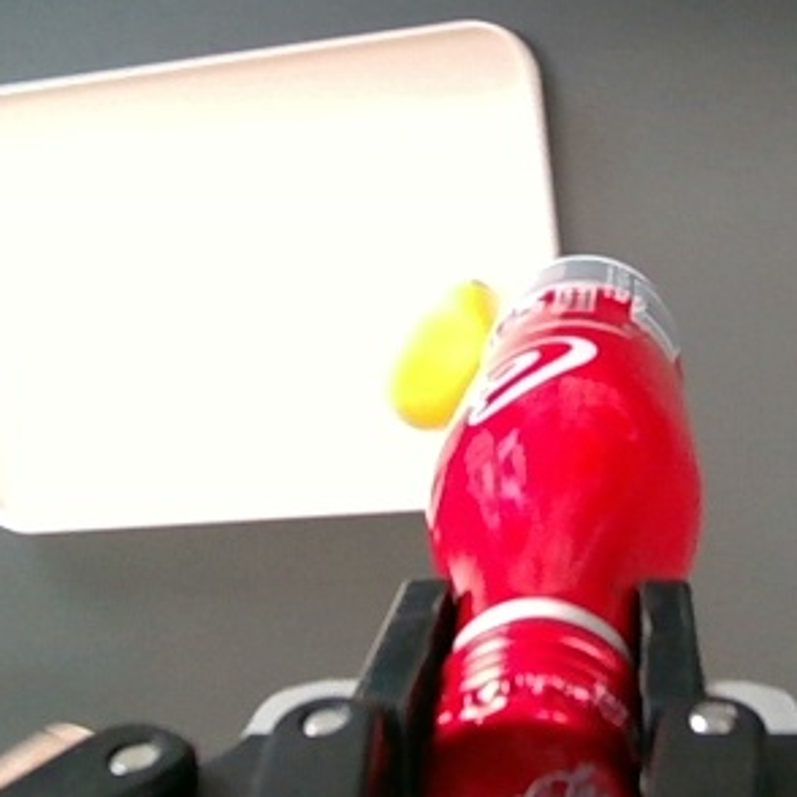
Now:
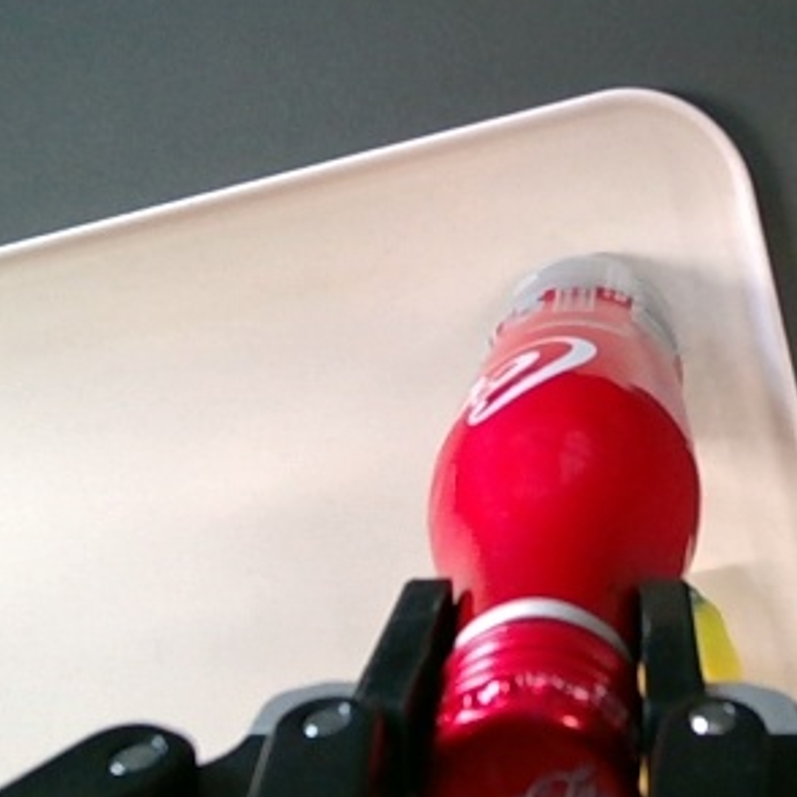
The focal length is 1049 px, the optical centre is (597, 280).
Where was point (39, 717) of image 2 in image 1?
[106, 354]
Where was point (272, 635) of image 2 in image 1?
[251, 313]
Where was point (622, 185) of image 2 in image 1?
[473, 80]
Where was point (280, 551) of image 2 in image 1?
[263, 264]
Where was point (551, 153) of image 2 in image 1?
[439, 60]
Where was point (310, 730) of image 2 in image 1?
on the gripper
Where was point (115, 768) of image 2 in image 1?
on the gripper
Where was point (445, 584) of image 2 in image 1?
on the gripper
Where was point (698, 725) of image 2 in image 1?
on the gripper
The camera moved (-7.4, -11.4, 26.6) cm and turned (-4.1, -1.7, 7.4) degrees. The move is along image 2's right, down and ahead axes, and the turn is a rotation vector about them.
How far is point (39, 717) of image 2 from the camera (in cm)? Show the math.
Same point in image 1: (106, 354)
Lens distortion: small
Corrected for the turn = (106, 354) rotated by (4.1, 1.7, -7.4) degrees = (154, 338)
Disparity in y = 338 - 717 = -379 px
Pixels from centre = 338 - 280 = 58 px
Depth = (focal length × move down - pixels from centre × move ahead) / disparity = (1049 × (-11.4) - 58 × 26.6) / (-379) = (-11958.6 - 1542.8) / (-379) = -13501.4 / (-379) = 35.6 cm
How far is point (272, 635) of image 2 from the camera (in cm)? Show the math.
Same point in image 1: (251, 313)
Lens distortion: small
Corrected for the turn = (251, 313) rotated by (4.1, 1.7, -7.4) degrees = (288, 280)
Disparity in y = 280 - 635 = -355 px
Pixels from centre = 280 - 280 = 0 px
Depth = (focal length × move down - pixels from centre × move ahead) / disparity = (1049 × (-11.4) - 0 × 26.6) / (-355) = (-11958.6 - 0) / (-355) = -11958.6 / (-355) = 33.7 cm
